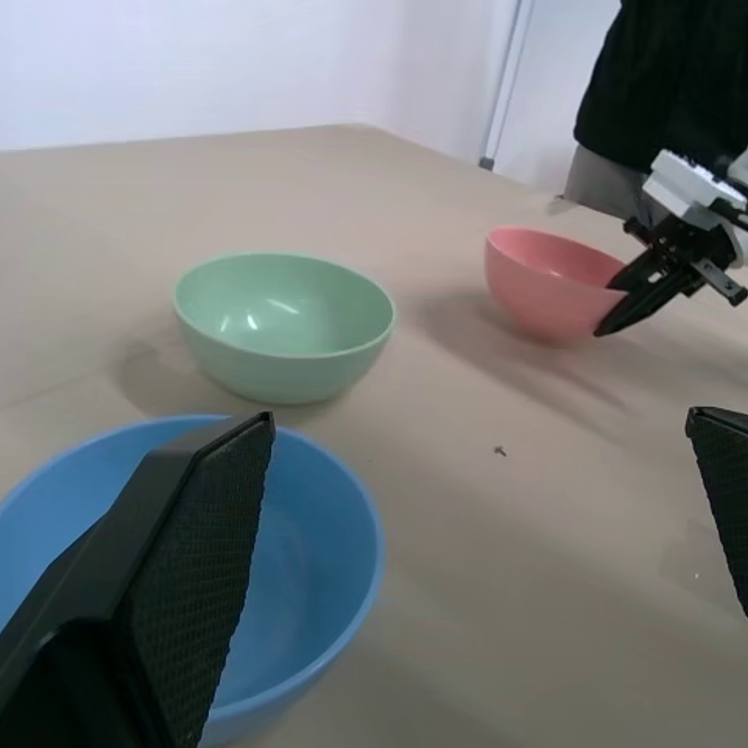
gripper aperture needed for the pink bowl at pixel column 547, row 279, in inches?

3.9in.

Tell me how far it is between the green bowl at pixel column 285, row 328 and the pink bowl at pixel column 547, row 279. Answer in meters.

0.188m.

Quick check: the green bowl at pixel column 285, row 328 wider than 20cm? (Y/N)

N.

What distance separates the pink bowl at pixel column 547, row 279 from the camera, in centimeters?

44.2cm.

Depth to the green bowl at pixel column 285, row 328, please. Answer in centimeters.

41.4cm.

